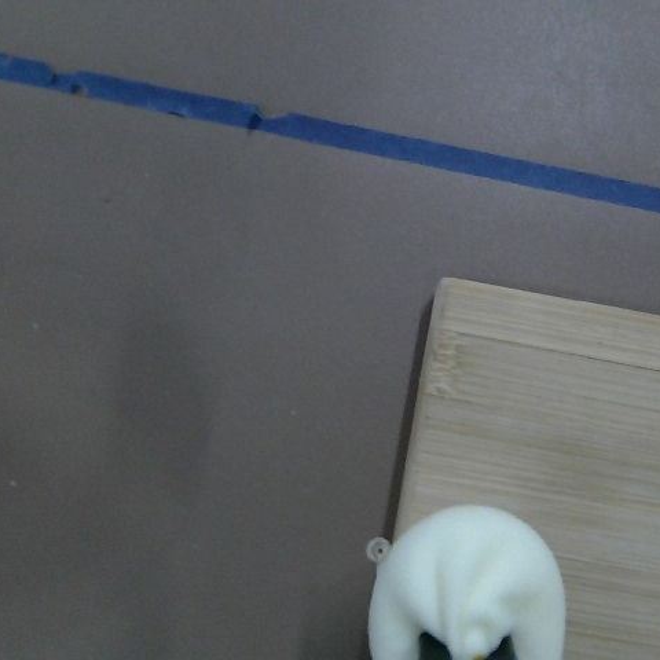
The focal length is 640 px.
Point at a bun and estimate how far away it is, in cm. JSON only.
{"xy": [468, 585], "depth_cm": 15.6}
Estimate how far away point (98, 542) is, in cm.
21.8
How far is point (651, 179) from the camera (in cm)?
25.0
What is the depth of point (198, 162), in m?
0.238
